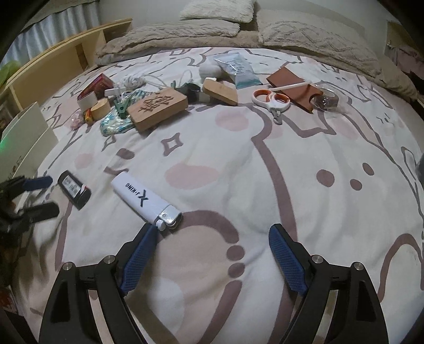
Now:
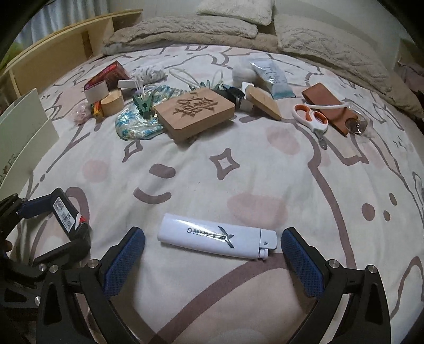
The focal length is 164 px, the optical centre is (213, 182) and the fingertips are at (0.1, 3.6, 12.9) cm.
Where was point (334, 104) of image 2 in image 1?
[295, 83]
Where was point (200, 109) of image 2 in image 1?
[158, 105]
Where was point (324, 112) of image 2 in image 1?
[286, 92]
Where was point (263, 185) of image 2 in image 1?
[200, 157]
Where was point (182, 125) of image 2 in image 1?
[142, 118]
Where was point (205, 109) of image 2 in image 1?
[162, 104]
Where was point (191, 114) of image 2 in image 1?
[150, 109]
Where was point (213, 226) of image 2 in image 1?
[141, 188]
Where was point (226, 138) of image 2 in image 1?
[179, 125]
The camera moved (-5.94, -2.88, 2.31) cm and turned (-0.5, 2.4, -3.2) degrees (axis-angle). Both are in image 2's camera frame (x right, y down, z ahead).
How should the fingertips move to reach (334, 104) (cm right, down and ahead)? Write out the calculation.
Same point in image 1: (295, 83)
Lens distortion: too large to triangulate
Estimated depth ≈ 19.1 cm
Right of the camera ≈ 19.8 cm
Down from the camera ≈ -12.7 cm
Offset = (right, down, depth) - fingertips = (19.8, -12.7, 19.1) - (0.1, 3.6, 12.9) = (19.7, -16.3, 6.2) cm
Is that point where the fingertips would close? no
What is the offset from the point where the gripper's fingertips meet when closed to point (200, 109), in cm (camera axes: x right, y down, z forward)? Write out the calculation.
Same point in image 1: (158, 105)
Lens distortion: too large to triangulate
Estimated depth ≈ 16.1 cm
Right of the camera ≈ -1.4 cm
Down from the camera ≈ -7.7 cm
Offset = (right, down, depth) - fingertips = (-1.4, -7.7, 16.1) - (0.1, 3.6, 12.9) = (-1.5, -11.3, 3.2) cm
Is that point where the fingertips would close? no
